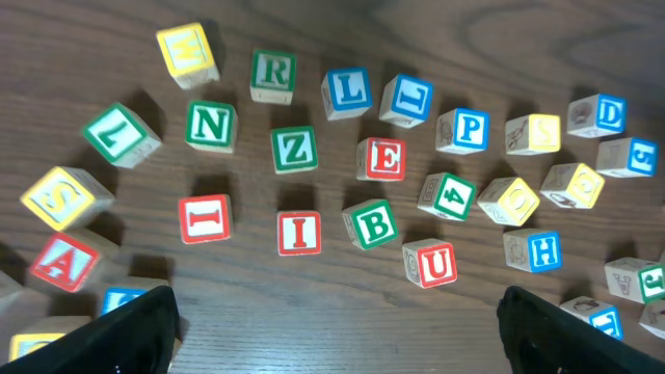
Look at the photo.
Which way does the block seen at (68,197) slide in the picture if it's pulled away from the red-bordered cube seen at (298,223), left or right?
Left
If the image were mirrored left-to-right, which side would the block seen at (68,197) be on relative to the red-bordered cube seen at (298,223), right or left?
Right
